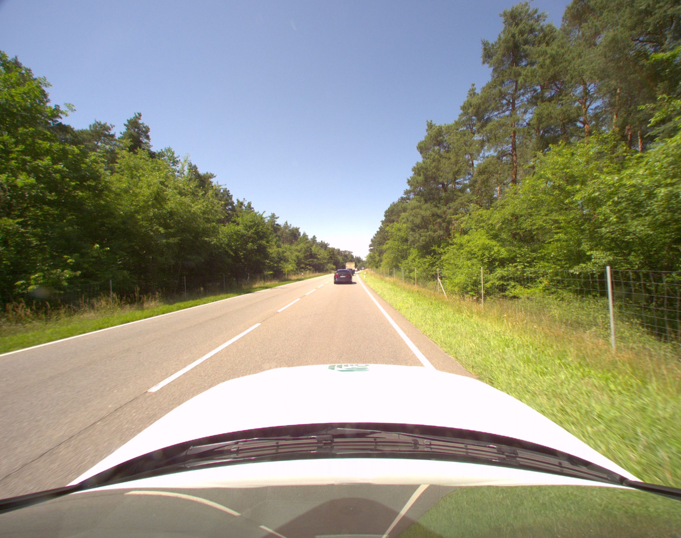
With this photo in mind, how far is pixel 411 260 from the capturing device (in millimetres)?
31299

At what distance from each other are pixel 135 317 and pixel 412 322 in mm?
8821

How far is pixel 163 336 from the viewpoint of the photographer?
6037 mm

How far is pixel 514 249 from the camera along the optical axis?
1513 centimetres

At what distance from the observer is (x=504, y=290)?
16.6m

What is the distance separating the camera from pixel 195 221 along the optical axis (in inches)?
642

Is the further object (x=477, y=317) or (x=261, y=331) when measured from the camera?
(x=477, y=317)

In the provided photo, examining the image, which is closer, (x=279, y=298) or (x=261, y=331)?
(x=261, y=331)

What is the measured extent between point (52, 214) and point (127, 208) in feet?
10.0

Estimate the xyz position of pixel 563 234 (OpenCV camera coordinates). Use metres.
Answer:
(10.45, -1.58, 12.17)

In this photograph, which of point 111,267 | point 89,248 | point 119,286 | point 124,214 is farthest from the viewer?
point 124,214

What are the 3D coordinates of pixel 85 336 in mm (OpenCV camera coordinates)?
(-6222, 1642, 6110)

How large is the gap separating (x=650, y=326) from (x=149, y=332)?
14.2 m

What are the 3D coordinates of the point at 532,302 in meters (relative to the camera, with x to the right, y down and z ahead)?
(8.21, 1.51, 11.18)

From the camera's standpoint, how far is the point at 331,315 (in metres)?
8.25

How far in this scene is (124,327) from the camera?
706cm

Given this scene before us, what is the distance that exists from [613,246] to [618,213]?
182 inches

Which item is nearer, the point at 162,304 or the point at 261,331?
the point at 261,331

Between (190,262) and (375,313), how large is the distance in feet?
50.1

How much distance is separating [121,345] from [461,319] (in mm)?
7934

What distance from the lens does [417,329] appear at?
21.0 ft

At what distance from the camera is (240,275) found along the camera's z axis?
1305 inches

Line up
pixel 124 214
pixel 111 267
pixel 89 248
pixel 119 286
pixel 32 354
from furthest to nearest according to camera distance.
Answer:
pixel 124 214 > pixel 119 286 > pixel 111 267 > pixel 89 248 > pixel 32 354
